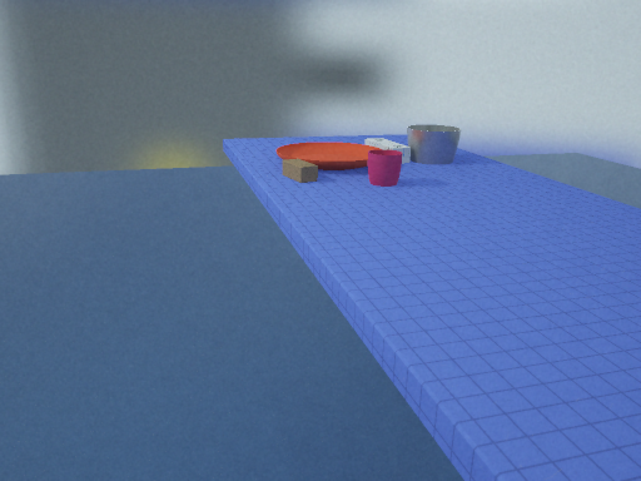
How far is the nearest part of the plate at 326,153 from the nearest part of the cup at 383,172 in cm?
Roughly 4.7 centimeters.
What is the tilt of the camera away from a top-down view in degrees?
Roughly 71°.
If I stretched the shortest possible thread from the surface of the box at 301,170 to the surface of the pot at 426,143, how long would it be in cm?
Roughly 24.9 centimeters.
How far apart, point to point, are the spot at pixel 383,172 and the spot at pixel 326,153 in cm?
Roughly 27.6 centimeters.
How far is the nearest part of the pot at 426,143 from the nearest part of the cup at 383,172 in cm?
Roughly 16.1 centimeters.
